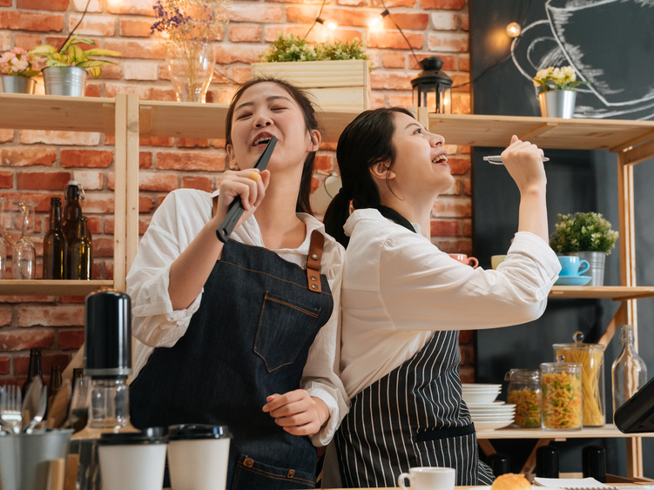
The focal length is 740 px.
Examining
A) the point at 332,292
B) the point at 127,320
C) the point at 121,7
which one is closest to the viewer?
the point at 127,320

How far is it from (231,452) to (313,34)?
169 cm

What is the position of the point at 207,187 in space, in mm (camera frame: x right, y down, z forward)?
(-402, -194, 2512)

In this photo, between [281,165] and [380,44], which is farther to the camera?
[380,44]

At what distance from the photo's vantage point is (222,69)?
2.55m

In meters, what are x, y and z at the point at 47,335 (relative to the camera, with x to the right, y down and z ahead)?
(-0.88, 0.29, 2.36)

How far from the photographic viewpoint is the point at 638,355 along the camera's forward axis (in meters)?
2.51

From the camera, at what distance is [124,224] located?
202cm

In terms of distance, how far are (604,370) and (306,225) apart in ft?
4.71

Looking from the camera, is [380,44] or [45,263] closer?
[45,263]

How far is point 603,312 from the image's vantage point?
2.59 m

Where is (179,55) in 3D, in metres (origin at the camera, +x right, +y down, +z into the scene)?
(-0.44, -0.56, 2.21)

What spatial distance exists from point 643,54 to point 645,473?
1504 mm

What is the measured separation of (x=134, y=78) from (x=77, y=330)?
857mm

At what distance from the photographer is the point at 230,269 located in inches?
56.8

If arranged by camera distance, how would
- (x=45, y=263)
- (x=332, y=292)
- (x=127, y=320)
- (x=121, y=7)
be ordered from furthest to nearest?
1. (x=121, y=7)
2. (x=45, y=263)
3. (x=332, y=292)
4. (x=127, y=320)

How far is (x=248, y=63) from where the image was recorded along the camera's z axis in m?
2.57

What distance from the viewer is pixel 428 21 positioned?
268cm

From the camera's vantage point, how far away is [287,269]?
1507 mm

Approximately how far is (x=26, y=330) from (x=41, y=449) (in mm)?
1838

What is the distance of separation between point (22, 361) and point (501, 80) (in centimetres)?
187

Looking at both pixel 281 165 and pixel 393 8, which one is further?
pixel 393 8

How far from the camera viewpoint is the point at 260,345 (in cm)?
141
